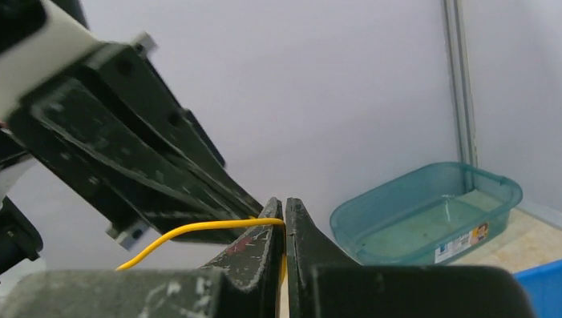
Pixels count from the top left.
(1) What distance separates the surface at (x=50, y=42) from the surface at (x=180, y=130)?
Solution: 2.7 inches
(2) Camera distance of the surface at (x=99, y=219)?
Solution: 27.1 inches
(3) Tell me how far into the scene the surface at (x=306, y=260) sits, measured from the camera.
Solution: 3.1 inches
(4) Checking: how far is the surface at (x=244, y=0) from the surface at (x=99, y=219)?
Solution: 19.8 inches
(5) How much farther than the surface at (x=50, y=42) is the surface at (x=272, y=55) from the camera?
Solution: 20.4 inches
